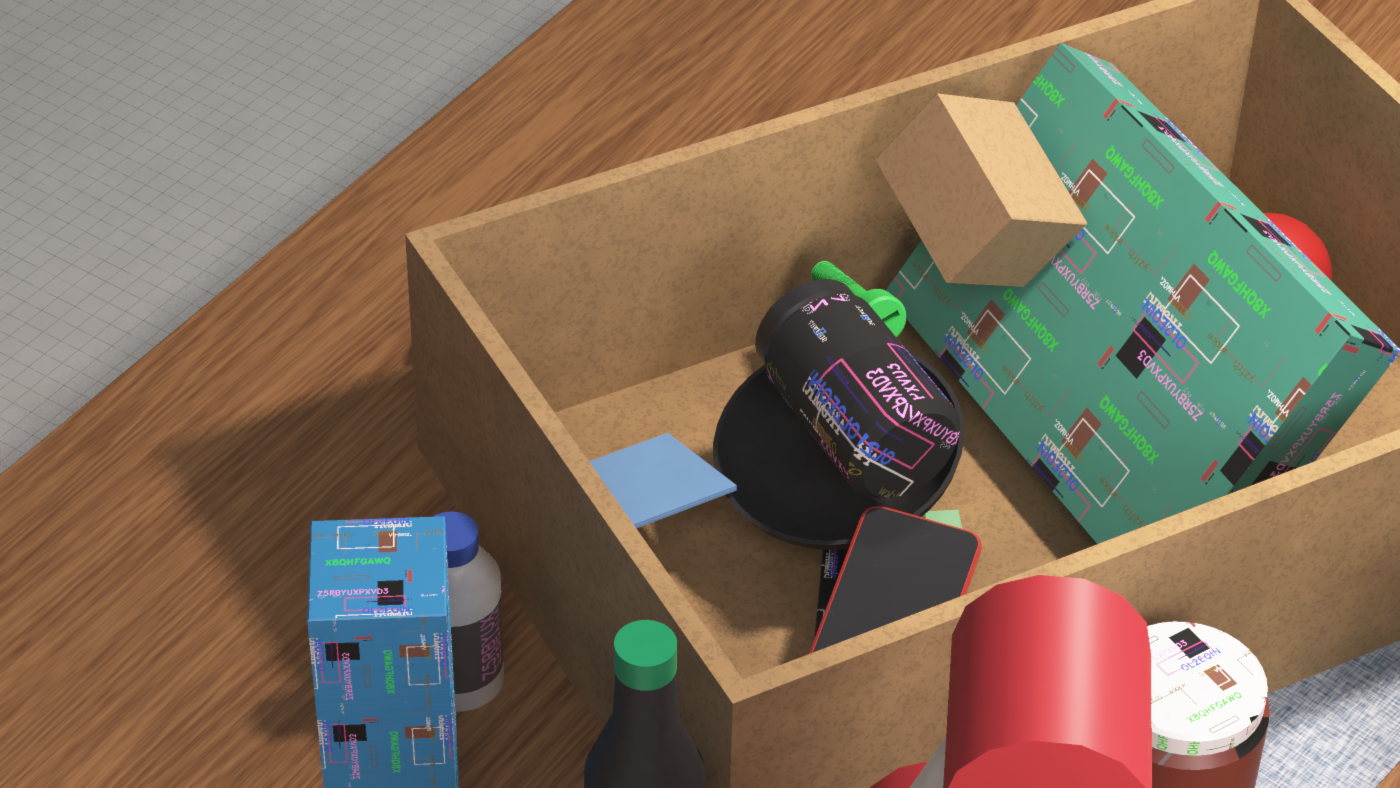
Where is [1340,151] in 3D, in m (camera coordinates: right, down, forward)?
(0.403, -0.153, 1.993)

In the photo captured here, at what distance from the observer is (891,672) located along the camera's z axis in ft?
5.262

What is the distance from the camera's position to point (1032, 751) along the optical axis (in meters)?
1.304

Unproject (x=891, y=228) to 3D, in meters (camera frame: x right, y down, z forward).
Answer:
(0.120, -0.104, 1.992)

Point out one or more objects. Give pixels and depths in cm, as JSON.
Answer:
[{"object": "box", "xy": [1149, 321], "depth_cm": 183.6}]

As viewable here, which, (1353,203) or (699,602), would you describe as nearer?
(699,602)

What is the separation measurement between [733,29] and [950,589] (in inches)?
24.57

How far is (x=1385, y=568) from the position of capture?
1.768 m

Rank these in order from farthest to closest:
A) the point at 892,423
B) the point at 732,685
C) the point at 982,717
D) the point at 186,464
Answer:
the point at 186,464 → the point at 892,423 → the point at 732,685 → the point at 982,717

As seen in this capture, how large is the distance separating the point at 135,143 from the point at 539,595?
1447 mm

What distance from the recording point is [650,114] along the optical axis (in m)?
2.174

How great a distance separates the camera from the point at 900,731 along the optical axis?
1641 mm

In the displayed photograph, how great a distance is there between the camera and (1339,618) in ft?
5.835

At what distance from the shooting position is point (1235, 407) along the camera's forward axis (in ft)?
5.842

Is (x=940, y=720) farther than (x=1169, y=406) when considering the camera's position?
No

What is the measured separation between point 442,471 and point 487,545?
64mm

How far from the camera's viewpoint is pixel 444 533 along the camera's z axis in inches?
62.23

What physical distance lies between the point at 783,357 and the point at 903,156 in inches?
6.42
